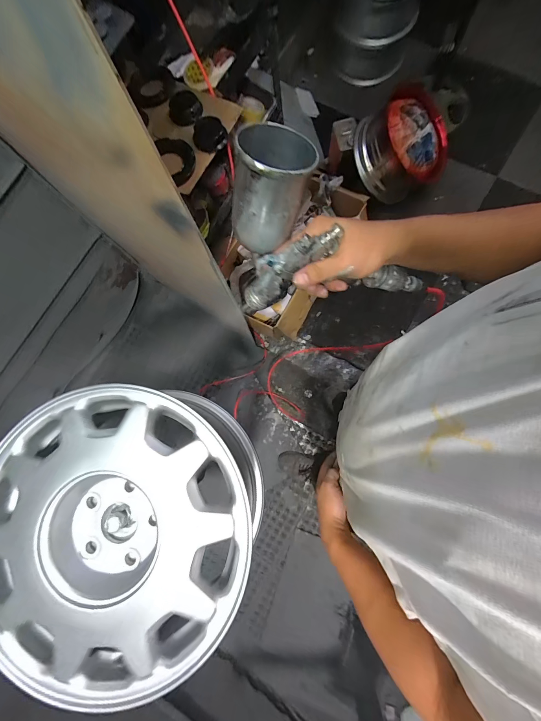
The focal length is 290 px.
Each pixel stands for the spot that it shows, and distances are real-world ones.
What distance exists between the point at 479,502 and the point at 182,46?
1.398 metres

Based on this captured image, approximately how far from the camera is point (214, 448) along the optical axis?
0.431 metres

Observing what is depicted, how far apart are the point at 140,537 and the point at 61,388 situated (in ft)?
4.111

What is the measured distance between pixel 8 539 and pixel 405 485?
0.546m

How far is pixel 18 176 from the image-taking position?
30.13 inches

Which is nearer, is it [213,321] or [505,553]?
[505,553]

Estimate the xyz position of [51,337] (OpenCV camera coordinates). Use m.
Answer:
(-0.991, -0.104, 1.297)

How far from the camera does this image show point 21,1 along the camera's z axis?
0.244 metres

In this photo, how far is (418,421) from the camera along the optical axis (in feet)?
0.910

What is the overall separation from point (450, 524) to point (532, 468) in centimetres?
6.5

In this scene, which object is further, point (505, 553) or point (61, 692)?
point (61, 692)

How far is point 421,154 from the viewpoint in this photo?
1243 mm

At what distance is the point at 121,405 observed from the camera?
0.484m

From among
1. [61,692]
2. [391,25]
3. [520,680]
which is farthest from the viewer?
[391,25]

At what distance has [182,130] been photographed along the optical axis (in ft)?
2.539

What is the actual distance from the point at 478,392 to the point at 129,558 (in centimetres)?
53.6

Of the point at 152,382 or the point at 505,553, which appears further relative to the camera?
the point at 152,382

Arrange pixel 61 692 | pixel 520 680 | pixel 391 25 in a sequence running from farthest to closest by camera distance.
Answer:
pixel 391 25 > pixel 61 692 > pixel 520 680

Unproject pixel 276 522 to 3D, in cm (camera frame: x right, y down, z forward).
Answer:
(2.8, 73.9, 130.7)

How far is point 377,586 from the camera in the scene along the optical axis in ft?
1.245

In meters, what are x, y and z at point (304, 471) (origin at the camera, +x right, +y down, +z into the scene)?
(0.148, 0.482, 1.246)

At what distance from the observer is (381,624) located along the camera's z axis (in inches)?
13.57

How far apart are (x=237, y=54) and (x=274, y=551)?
1.844 meters
